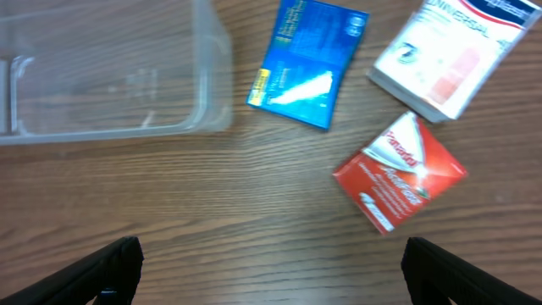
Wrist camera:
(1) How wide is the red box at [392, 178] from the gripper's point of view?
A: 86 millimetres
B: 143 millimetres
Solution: A: 86 millimetres
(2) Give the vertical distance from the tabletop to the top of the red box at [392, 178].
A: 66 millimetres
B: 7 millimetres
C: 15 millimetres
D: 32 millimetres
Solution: D: 32 millimetres
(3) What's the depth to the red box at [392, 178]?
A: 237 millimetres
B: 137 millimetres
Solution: A: 237 millimetres
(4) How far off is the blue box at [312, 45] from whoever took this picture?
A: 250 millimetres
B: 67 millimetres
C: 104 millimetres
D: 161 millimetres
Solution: A: 250 millimetres
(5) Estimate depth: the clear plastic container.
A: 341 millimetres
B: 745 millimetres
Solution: A: 341 millimetres
